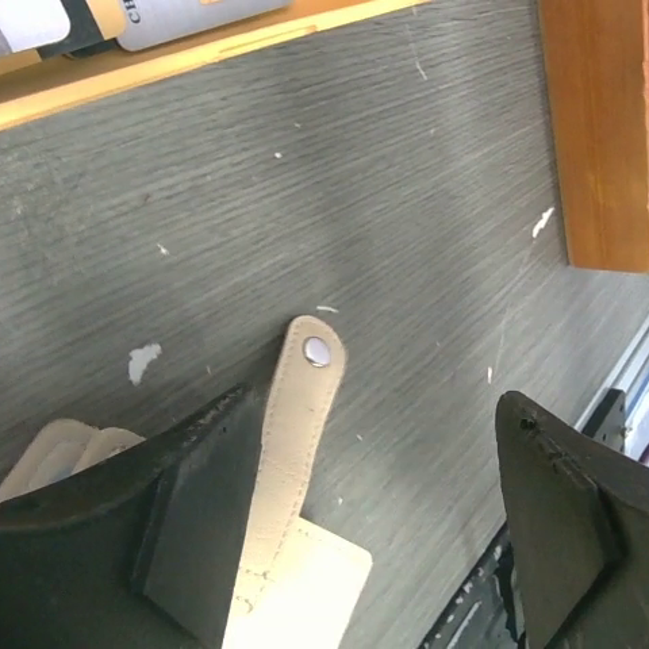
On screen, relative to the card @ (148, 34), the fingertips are lower.
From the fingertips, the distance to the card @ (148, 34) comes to 97 millimetres.
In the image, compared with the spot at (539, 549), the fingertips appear higher.
